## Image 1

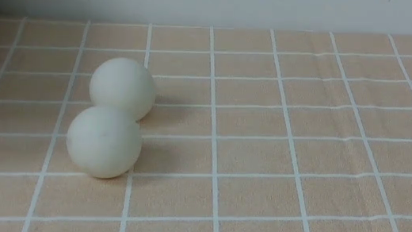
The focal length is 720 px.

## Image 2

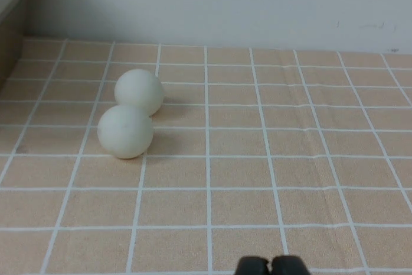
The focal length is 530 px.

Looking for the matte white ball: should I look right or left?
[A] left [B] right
A
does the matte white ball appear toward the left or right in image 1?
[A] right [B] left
B
